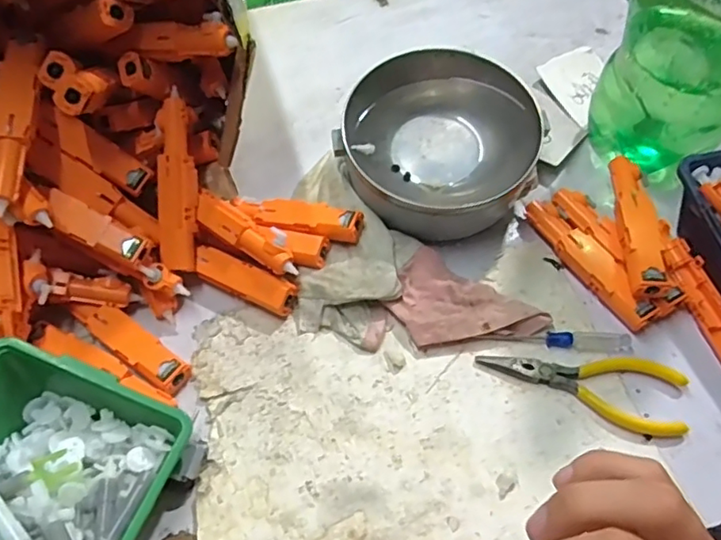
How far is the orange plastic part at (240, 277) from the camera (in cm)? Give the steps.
Opposite edges: (196, 252), (294, 298)
Real size parallel to the image plane ~ 7.9 cm
Size in the image = sqrt((294 - 196)**2 + (298 - 252)**2) = 108 px
Focal length ~ 570 px
Depth = focal length * real size / size in the image = 570 * 7.9 / 108 = 41.7 cm
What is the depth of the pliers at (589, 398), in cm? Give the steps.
Opposite edges: (475, 356), (688, 432)
Real size parallel to the image plane ~ 14.8 cm
Size in the image = sqrt((688 - 475)**2 + (432 - 356)**2) = 226 px
Depth = focal length * real size / size in the image = 570 * 14.8 / 226 = 37.3 cm
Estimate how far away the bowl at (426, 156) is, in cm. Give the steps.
Opposite edges: (332, 144), (541, 144)
Real size parallel to the image plane ~ 16.4 cm
Size in the image = 541 - 332 = 209 px
Depth = focal length * real size / size in the image = 570 * 16.4 / 209 = 44.7 cm
